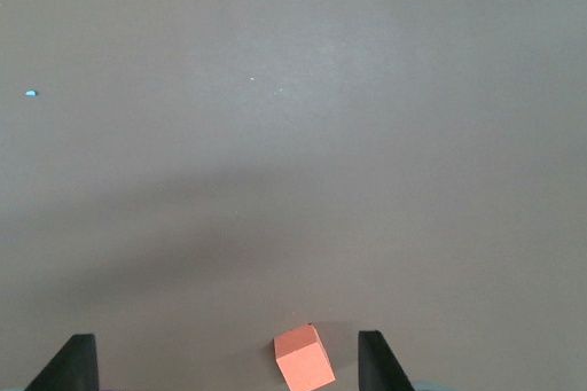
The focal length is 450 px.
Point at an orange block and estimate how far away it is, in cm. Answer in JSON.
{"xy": [303, 360], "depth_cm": 57.3}
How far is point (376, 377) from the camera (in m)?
0.126
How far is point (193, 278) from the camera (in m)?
0.611
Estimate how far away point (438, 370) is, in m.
0.640
